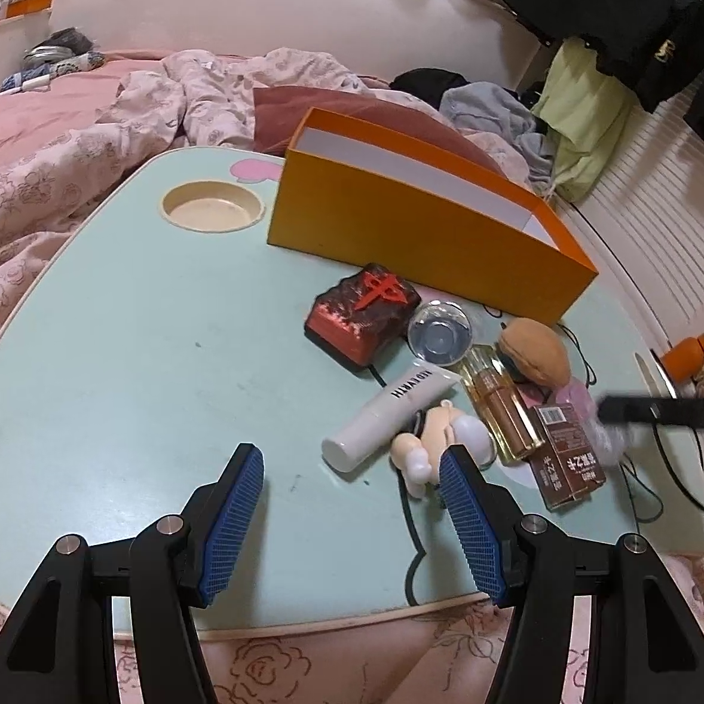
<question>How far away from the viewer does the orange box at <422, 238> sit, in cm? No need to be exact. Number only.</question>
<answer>22</answer>
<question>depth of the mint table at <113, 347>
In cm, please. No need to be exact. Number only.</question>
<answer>14</answer>
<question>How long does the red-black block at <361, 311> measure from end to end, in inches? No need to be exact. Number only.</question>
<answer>2</answer>
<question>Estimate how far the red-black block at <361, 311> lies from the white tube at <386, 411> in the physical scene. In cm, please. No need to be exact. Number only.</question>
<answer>5</answer>
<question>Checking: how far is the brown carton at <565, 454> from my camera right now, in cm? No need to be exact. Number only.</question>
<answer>17</answer>
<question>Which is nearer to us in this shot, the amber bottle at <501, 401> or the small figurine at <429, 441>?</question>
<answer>small figurine</answer>
